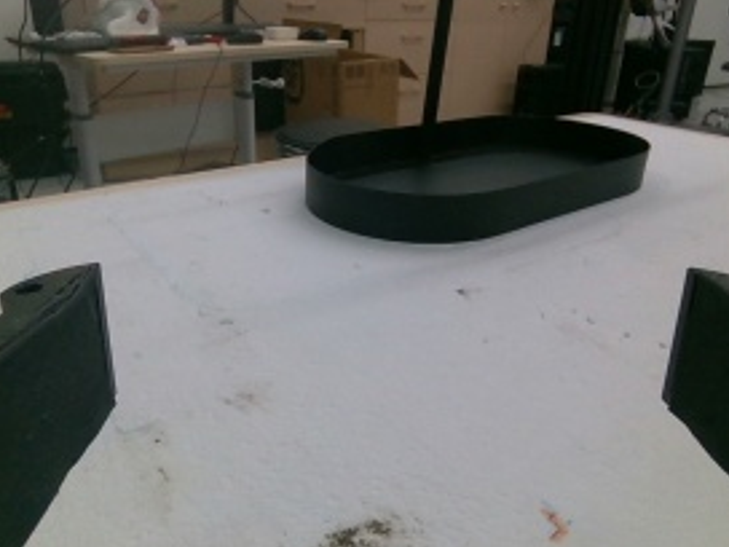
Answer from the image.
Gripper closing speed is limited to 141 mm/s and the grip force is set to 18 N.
From the camera, how far is the spot at pixel (633, 307) in centimeters? Just the number. Answer: 30.1
Which of the tray seen at (478, 178) and the spot at pixel (52, 261) is at the greater distance from the camera? Answer: tray seen at (478, 178)
What's the camera depth reading for the spot at pixel (470, 213) in centimeters? Just the number. Answer: 35.5
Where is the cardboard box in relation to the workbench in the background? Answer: The cardboard box is next to the workbench, near its right end.
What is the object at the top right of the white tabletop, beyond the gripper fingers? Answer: It is a black oval tray with a raised rim.
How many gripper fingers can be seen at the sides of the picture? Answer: Two
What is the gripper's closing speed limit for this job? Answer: 141 mm/s
